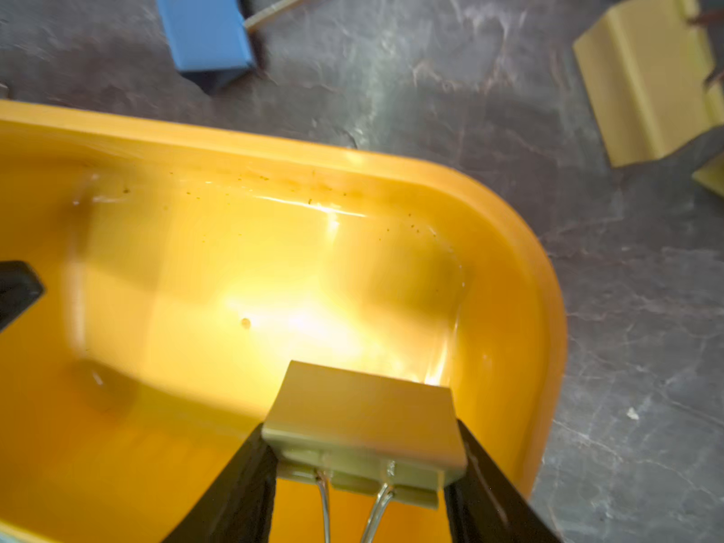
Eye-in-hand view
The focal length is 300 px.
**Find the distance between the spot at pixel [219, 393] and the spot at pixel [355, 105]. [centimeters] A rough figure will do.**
Roughly 17 cm in a straight line.

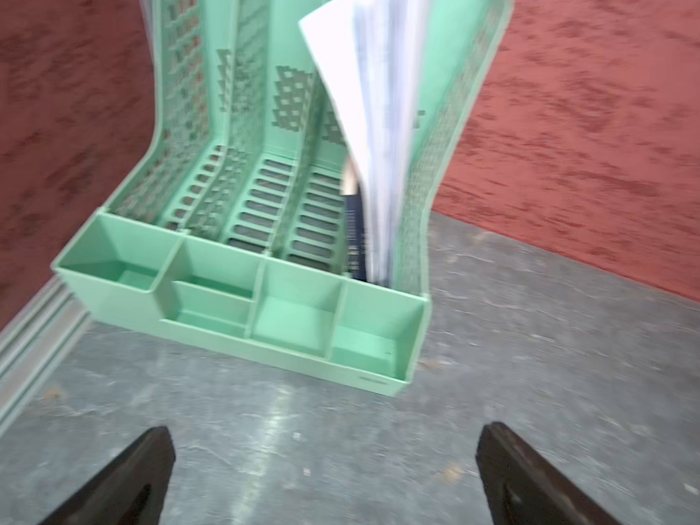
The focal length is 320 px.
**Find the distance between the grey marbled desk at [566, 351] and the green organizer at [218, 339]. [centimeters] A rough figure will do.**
Roughly 43 cm in a straight line.

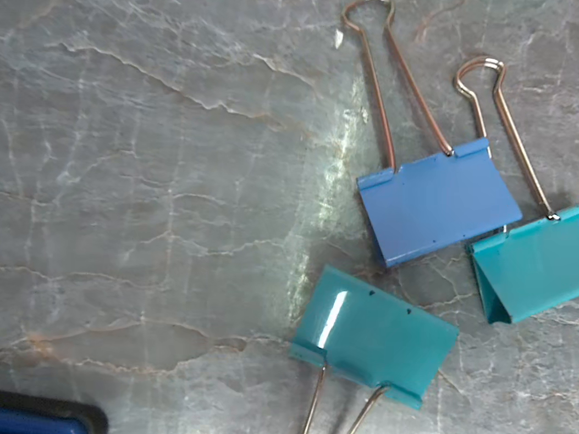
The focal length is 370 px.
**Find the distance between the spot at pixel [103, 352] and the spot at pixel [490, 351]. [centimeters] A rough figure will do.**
Roughly 15 cm in a straight line.

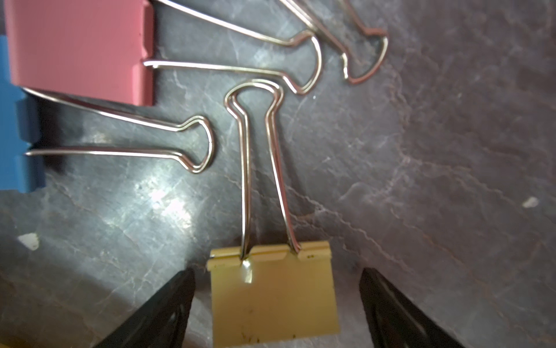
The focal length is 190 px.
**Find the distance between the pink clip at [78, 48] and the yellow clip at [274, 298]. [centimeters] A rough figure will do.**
Roughly 11 cm in a straight line.

